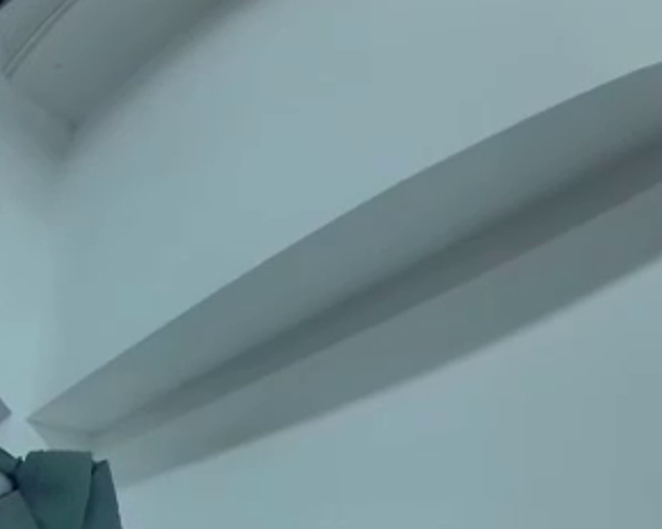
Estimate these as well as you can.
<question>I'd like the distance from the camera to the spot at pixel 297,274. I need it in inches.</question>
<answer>Somewhere near 19.0 inches.</answer>
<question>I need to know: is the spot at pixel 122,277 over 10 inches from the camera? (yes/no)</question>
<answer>yes</answer>
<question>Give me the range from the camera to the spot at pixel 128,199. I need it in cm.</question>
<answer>I'd say 69.0 centimeters.</answer>
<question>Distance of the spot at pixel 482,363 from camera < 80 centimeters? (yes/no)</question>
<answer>yes</answer>
